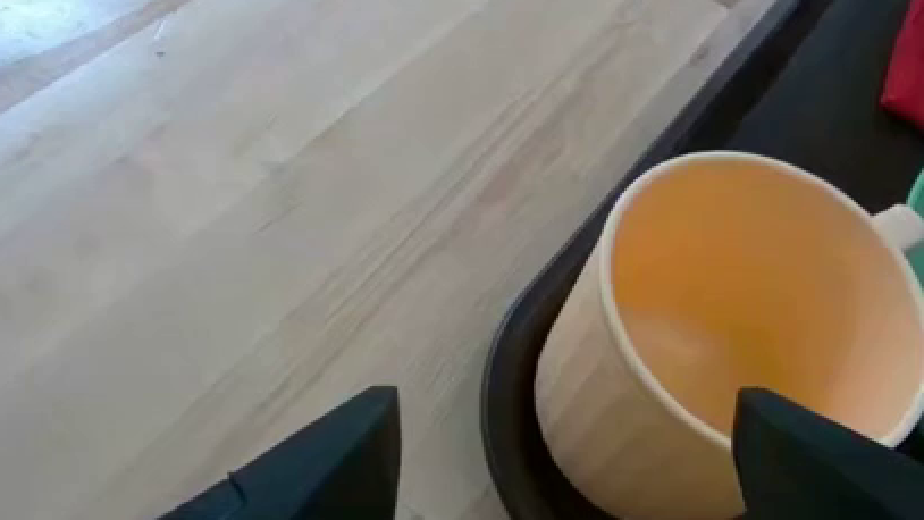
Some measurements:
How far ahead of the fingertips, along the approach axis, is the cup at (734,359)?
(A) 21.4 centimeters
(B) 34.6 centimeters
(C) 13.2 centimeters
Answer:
C
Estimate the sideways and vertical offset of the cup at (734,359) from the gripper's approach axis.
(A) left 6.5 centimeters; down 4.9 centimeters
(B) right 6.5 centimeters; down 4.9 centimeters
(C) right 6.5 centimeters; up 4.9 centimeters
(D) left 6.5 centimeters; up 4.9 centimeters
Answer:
B
